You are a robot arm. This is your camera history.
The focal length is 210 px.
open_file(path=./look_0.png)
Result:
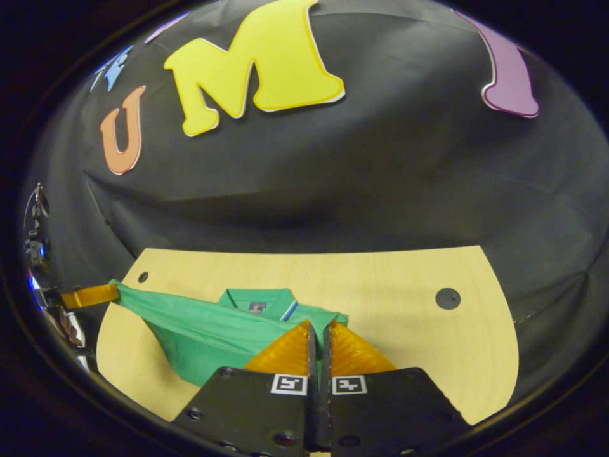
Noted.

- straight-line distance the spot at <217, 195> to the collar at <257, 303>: 29 cm
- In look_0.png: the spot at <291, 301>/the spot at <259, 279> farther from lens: The spot at <259, 279>
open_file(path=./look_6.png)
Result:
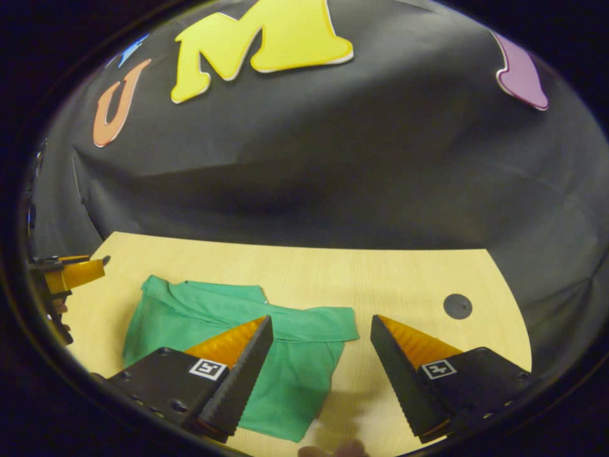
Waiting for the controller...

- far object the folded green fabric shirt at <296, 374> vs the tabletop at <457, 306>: The tabletop
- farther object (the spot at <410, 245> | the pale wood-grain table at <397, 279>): The spot at <410, 245>
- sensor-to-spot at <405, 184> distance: 29 cm
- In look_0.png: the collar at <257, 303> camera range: 38 cm
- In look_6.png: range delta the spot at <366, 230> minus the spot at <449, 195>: 9 cm
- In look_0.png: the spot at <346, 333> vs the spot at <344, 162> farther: The spot at <344, 162>
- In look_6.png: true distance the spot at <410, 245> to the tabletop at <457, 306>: 17 cm
